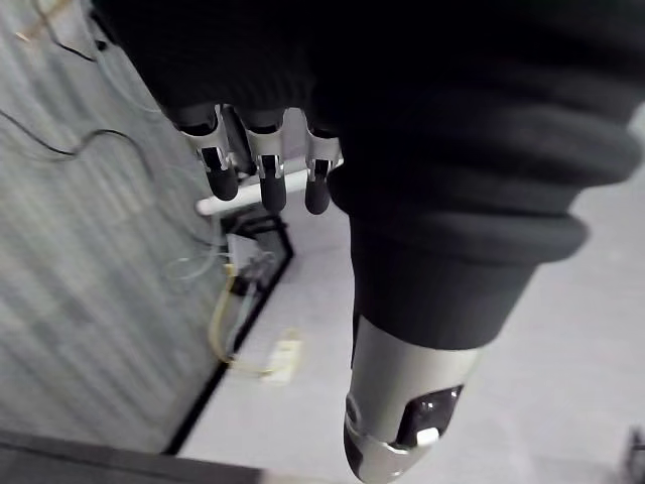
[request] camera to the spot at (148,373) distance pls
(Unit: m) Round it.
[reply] 0.79 m
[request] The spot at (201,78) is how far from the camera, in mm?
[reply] 66 mm
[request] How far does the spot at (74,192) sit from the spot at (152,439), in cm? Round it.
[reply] 62 cm
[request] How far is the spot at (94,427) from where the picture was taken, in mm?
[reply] 661 mm
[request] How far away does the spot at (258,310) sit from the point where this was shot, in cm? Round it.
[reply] 118 cm
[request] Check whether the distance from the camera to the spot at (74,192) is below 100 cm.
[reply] yes
